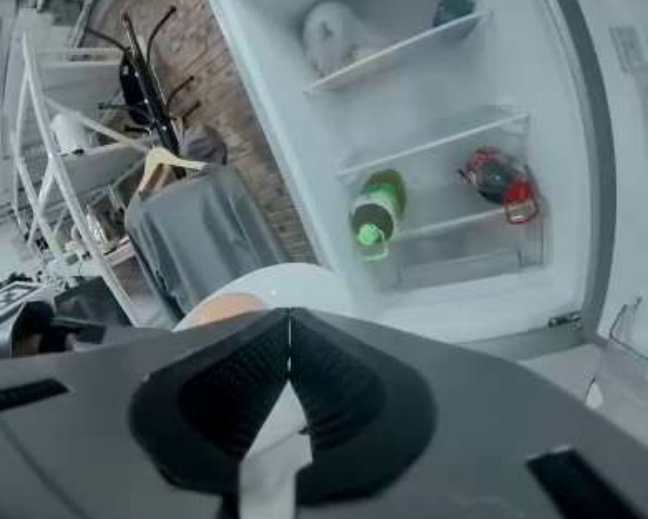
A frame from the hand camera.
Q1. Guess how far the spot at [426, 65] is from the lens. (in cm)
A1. Around 54.0 centimeters

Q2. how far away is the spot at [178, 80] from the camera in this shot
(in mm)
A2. Around 901 millimeters

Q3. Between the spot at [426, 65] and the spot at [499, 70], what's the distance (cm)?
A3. Around 23.8 centimeters

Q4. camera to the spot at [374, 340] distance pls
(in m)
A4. Around 0.091 meters

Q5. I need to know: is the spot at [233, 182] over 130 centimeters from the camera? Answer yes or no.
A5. No

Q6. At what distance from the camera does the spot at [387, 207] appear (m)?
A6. Around 0.486 meters

